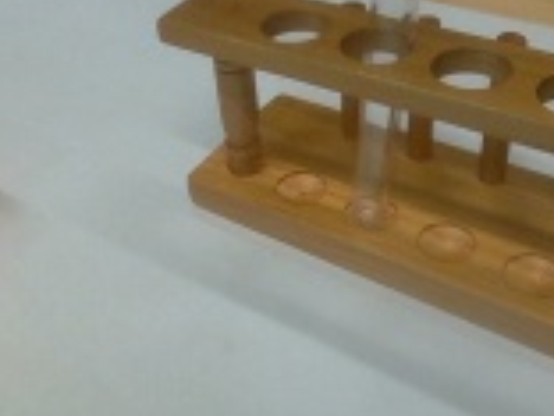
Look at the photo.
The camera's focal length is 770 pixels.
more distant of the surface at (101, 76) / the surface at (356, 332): the surface at (101, 76)
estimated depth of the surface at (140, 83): 39.1 centimeters
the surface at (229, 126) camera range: 29.2 centimeters
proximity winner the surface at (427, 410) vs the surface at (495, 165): the surface at (427, 410)
